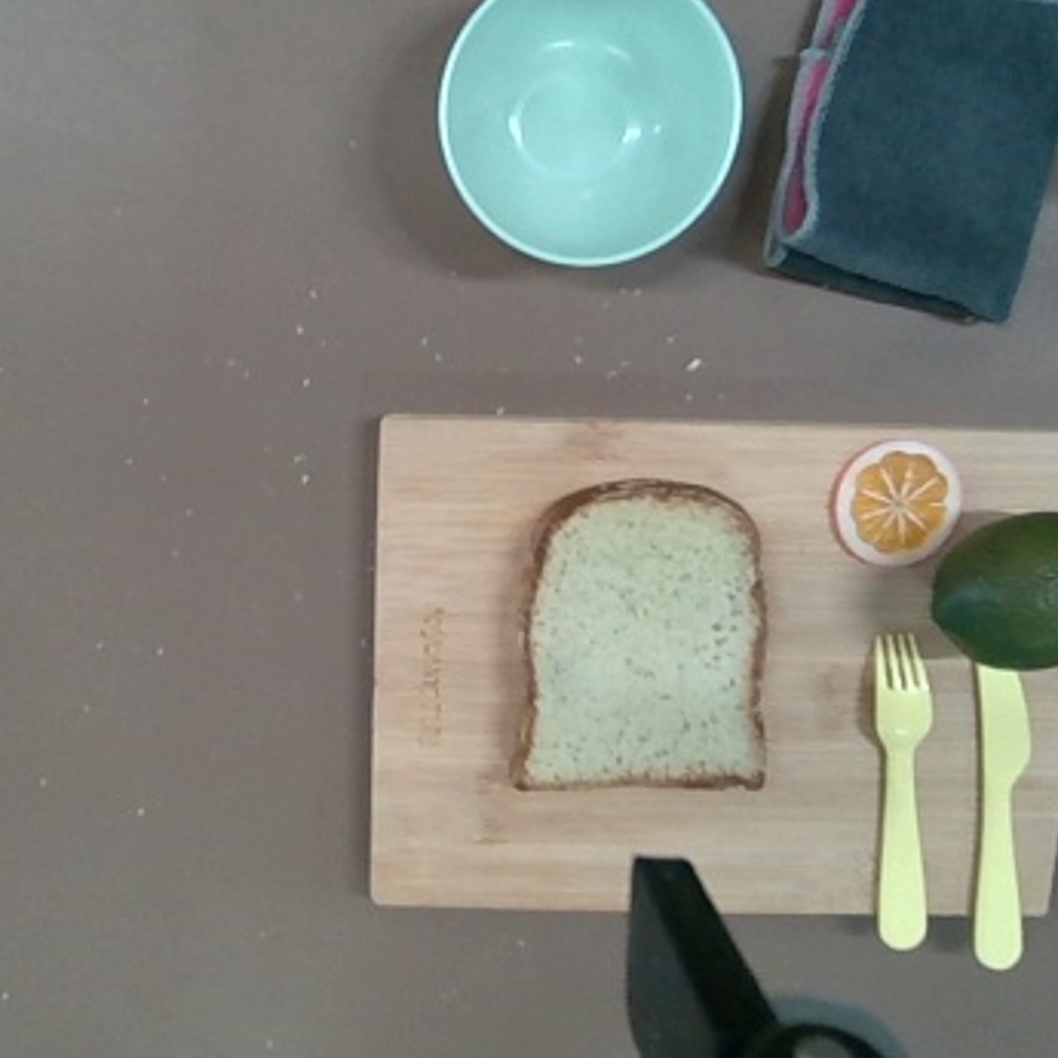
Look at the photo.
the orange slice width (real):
5.7 cm
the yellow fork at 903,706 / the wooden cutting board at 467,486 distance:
22.3 cm
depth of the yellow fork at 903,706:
53.9 cm
